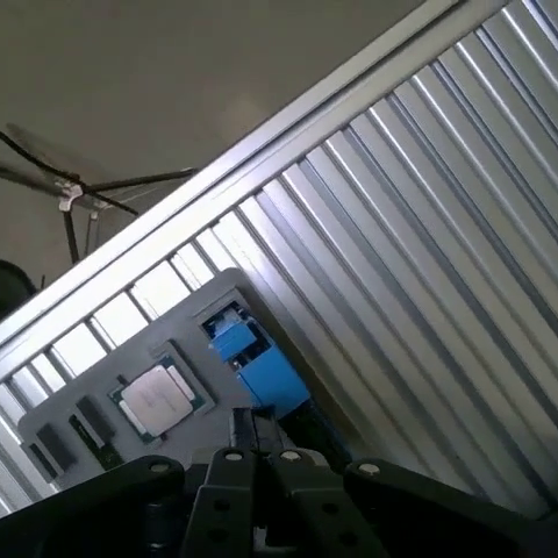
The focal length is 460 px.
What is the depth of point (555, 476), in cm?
34.4
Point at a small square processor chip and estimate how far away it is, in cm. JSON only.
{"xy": [157, 400], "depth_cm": 32.7}
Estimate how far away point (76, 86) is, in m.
1.154
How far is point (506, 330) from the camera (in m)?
0.341
